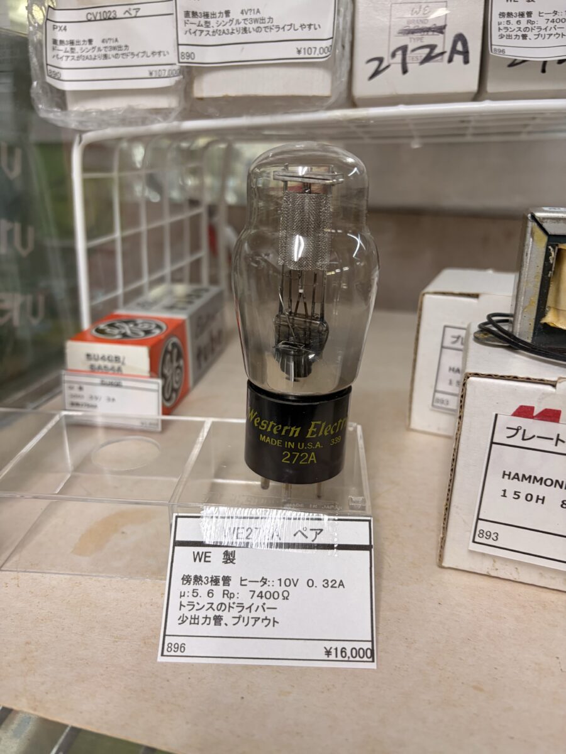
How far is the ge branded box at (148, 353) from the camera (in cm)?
33.1
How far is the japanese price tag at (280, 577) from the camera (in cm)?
16.1
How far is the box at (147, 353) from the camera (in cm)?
33.1
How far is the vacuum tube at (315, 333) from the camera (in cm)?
18.1
